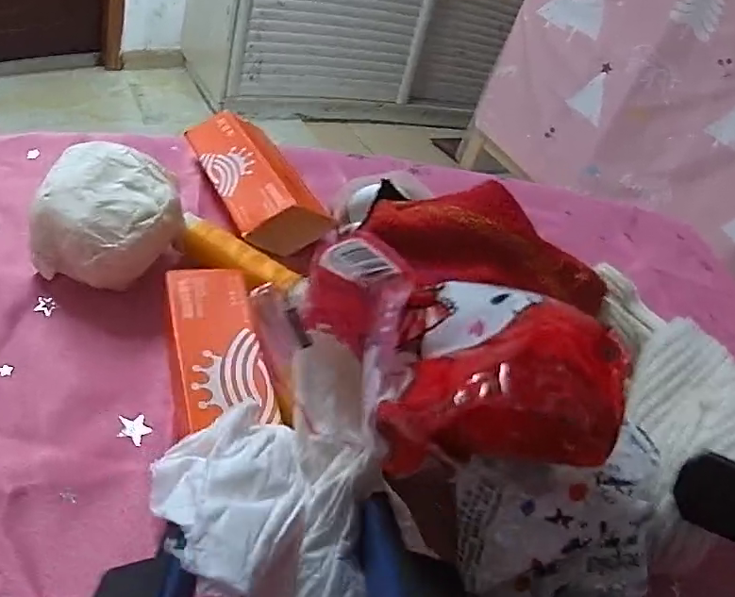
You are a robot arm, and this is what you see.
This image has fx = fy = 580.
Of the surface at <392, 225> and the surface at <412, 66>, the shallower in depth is the surface at <392, 225>.
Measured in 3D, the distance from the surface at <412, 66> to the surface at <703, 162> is 129 centimetres.
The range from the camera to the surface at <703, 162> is 124 centimetres.
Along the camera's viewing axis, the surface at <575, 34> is 148 centimetres out.
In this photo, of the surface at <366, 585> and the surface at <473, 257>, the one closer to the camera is the surface at <366, 585>.
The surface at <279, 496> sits 11 centimetres from the camera.
